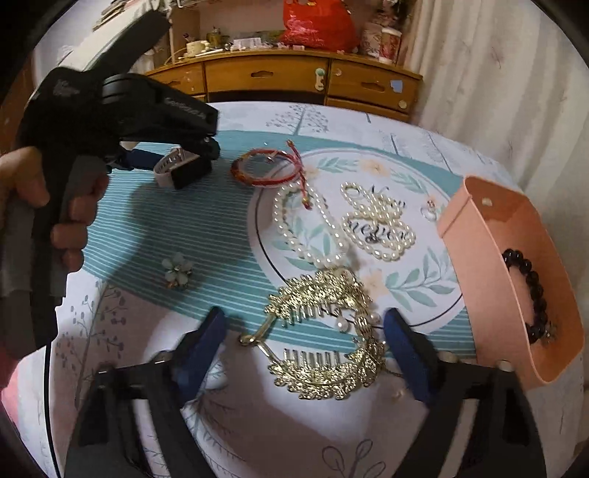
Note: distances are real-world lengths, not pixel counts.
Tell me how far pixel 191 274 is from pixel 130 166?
0.431 ft

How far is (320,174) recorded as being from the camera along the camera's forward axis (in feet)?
0.658

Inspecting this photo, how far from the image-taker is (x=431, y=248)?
0.523 feet

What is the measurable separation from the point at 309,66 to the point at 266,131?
63.7cm

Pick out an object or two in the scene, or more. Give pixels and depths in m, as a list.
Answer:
- peach tray (478, 249): 0.120 m

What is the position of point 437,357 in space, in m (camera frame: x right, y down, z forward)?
(0.053, 0.041, 0.070)

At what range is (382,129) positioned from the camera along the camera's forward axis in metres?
0.284

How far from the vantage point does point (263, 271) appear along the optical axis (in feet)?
0.456

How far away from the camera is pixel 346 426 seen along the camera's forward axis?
0.294 ft

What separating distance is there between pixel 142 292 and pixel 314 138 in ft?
0.770

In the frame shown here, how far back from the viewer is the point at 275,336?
0.384 feet

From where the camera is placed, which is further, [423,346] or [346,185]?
[346,185]

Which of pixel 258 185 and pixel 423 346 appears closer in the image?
pixel 423 346

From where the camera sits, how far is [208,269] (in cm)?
13.7

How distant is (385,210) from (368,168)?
6.1 centimetres

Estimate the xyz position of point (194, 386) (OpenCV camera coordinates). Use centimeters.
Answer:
(-4.3, 5.3, 7.1)

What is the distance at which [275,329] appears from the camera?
11.9 cm

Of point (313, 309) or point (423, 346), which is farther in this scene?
point (313, 309)
